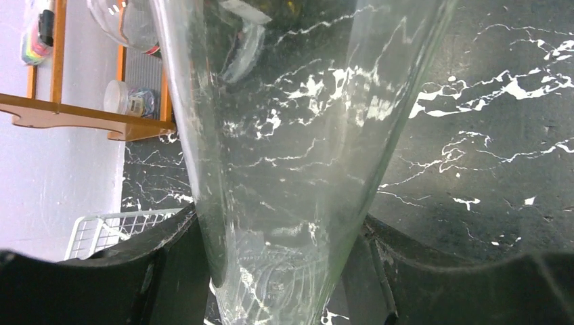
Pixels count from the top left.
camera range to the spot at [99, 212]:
0.56 metres.
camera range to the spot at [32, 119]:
0.36 metres.
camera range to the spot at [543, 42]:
0.19 metres.
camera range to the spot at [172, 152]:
0.46 metres.
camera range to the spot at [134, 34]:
0.27 metres.
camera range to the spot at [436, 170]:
0.22 metres.
